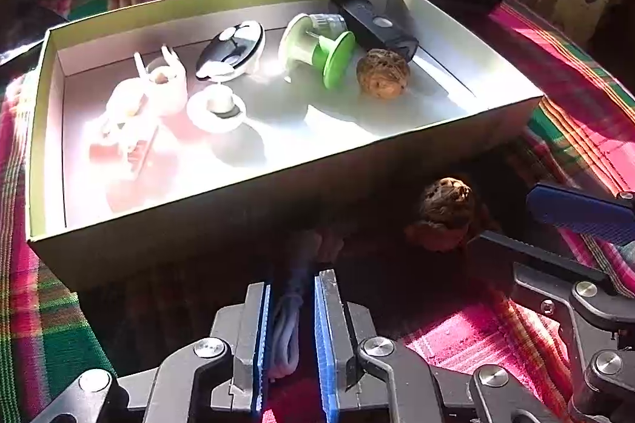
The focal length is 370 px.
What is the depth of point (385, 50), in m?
0.194
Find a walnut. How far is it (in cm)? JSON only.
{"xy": [383, 72], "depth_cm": 18.5}
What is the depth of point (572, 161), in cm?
19.0
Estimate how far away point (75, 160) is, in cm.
15.3
